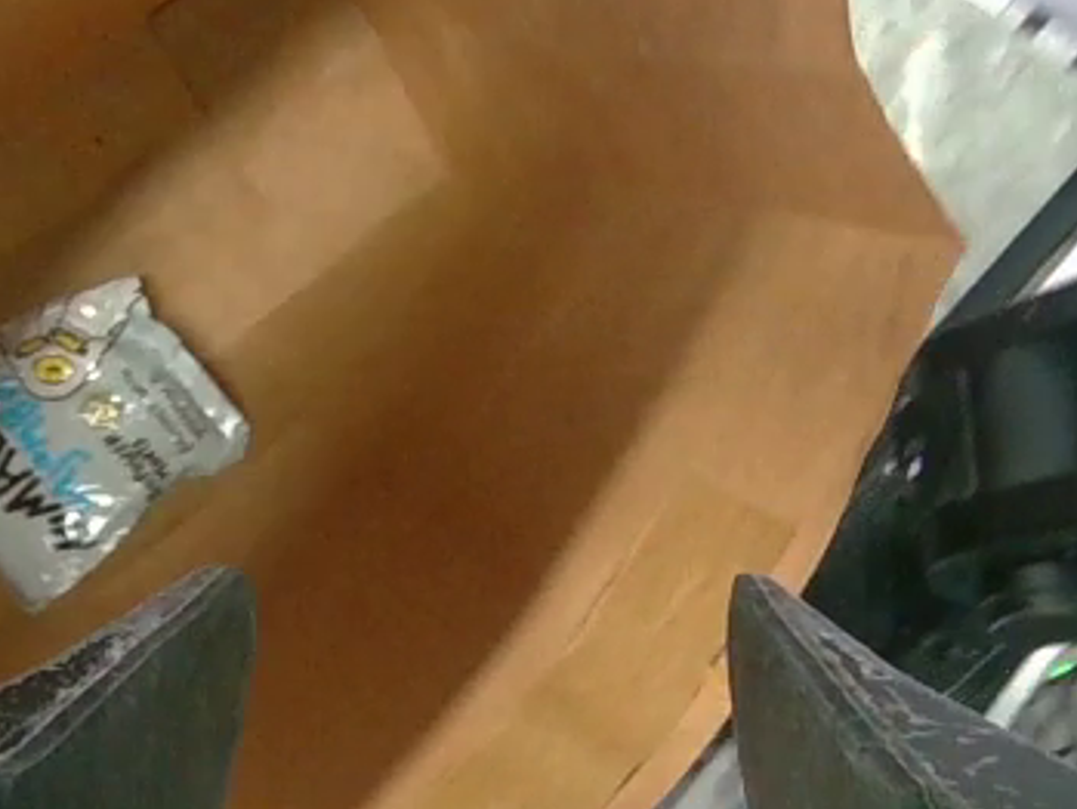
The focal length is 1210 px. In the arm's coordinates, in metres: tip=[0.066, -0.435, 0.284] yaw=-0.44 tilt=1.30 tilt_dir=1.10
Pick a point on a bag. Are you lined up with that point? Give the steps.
Bag: at (482, 267)
Where the gripper would land if it went straight down: (496, 795)
Gap right in the image ≈ -0.005 m
Gap up in the image ≈ 0.202 m
Image right, in the arm's axes = (cos(yaw), sin(yaw)) = (cos(-0.44), sin(-0.44)) = (0.905, -0.426)
Image up, in the arm's axes = (-sin(yaw), cos(yaw)) = (0.426, 0.905)
Move = gap right · image right + gap up · image up = -0.005 · (0.905, -0.426) + 0.202 · (0.426, 0.905) = (0.082, 0.185) m
Target = tip + move = (0.066, -0.435) + (0.082, 0.185) = (0.148, -0.250) m
Distance to move = √(0.082² + 0.185²) = 0.202 m
Lined up (within 0.02 m)? 0.202 ≥ 0.02, so no
